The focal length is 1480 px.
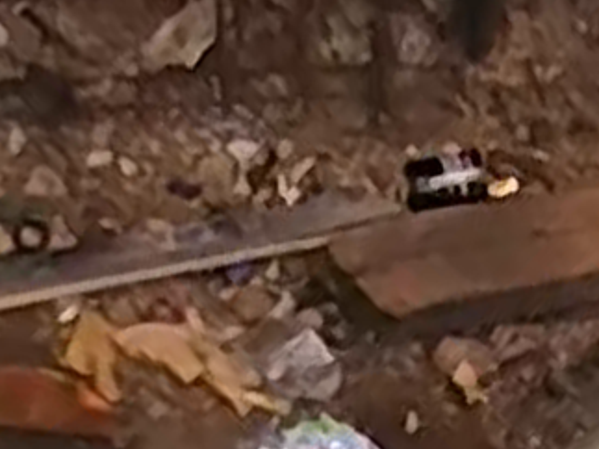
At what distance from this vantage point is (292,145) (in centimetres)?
160.9

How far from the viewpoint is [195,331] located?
1.533m

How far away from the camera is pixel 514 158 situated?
165.2cm

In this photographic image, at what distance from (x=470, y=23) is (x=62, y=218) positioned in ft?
1.561

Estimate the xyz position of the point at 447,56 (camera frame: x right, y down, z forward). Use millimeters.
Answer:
(161, -183, 1599)

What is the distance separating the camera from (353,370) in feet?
5.111

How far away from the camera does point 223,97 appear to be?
1598 mm

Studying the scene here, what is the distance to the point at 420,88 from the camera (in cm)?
162.0

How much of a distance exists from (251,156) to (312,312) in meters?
0.189

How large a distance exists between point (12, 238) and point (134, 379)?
0.193 m

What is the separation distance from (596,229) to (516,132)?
5.67 inches

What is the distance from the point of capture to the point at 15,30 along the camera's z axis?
1534 millimetres

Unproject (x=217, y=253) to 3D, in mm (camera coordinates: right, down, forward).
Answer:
(-83, 30, 1539)

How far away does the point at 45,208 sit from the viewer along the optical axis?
1564 millimetres

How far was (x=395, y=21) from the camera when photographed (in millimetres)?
1568

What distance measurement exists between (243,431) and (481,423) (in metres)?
0.247

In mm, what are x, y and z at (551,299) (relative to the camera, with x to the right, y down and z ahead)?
(275, 82, 1596)

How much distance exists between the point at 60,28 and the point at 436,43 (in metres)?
0.395
